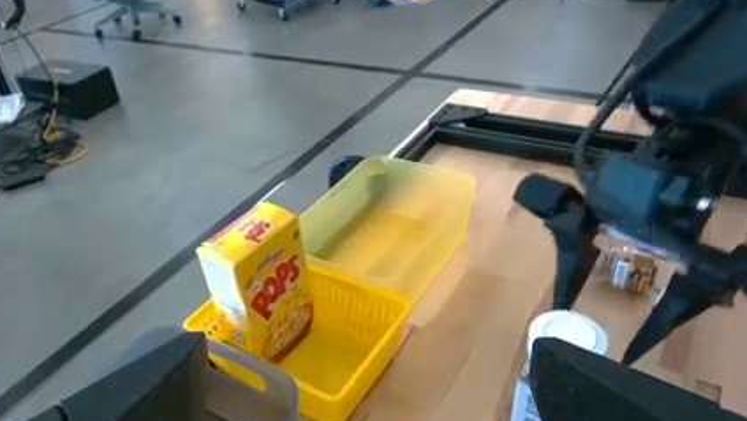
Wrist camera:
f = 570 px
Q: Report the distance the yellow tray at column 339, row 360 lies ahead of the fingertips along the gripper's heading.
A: 32.8 centimeters
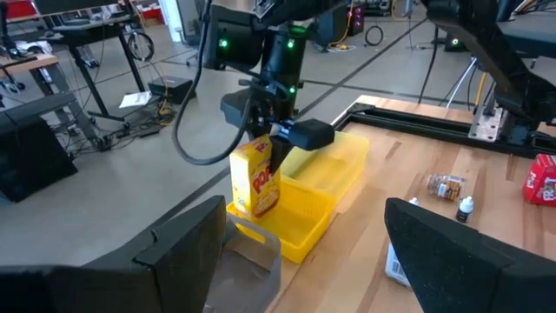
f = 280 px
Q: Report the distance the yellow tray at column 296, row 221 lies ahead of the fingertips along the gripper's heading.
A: 33.2 centimeters
